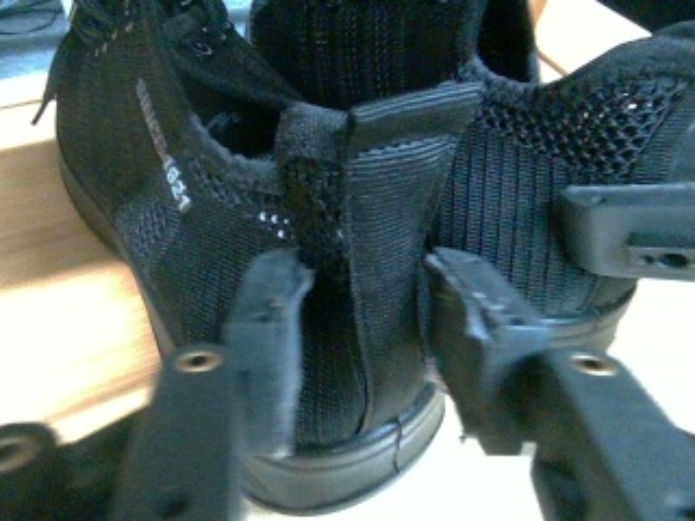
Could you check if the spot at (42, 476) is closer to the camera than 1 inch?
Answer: no
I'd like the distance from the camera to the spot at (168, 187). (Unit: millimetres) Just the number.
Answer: 133
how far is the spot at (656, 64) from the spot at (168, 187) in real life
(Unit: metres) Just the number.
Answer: 0.132
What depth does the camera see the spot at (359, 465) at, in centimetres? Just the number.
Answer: 13.1
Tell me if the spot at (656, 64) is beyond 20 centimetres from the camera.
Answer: no
